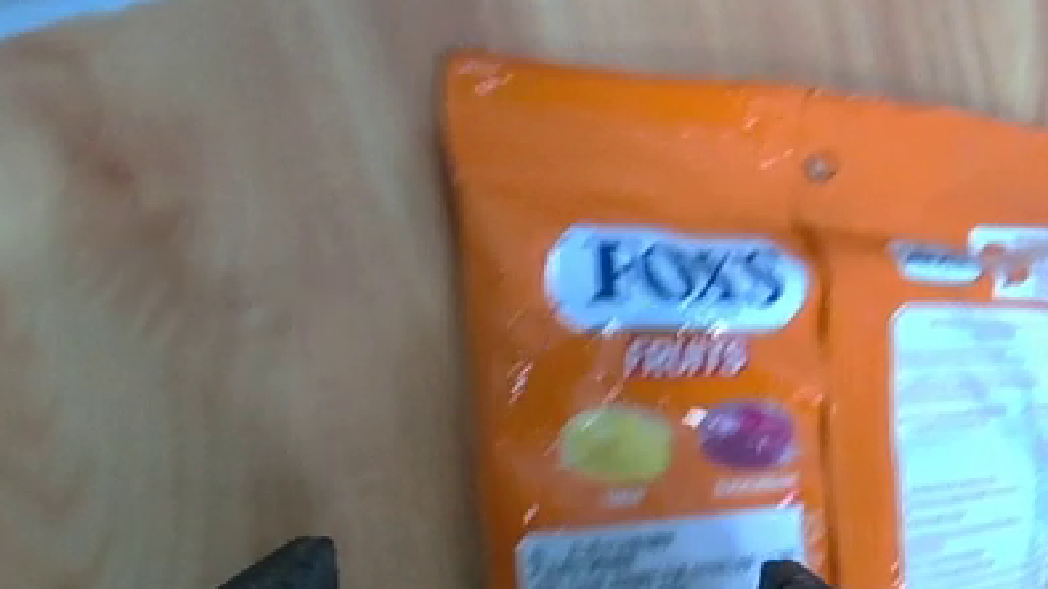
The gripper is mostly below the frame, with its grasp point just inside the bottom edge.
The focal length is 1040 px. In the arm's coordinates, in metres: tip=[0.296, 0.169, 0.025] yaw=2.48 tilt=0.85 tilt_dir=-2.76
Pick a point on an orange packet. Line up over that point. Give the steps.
Orange packet: pixel (725, 282)
Spot straight below the gripper: (539, 573)
Gap right in the image ≈ 0.031 m
Gap up in the image ≈ 0.042 m
Image right, in the arm's axes = (cos(yaw), sin(yaw)) = (cos(2.48), sin(2.48)) = (-0.789, 0.614)
Image up, in the arm's axes = (-sin(yaw), cos(yaw)) = (-0.614, -0.789)
Move = gap right × image right + gap up × image up = 0.031 × (-0.789, 0.614) + 0.042 × (-0.614, -0.789) = (-0.050, -0.014) m
Goal = tip + move = (0.296, 0.169) + (-0.050, -0.014) = (0.246, 0.155) m
Length of the move = √((-0.050)² + (-0.014)²) = 0.052 m
Lined up already (within 0.02 m)? 0.052 ≥ 0.02, so no
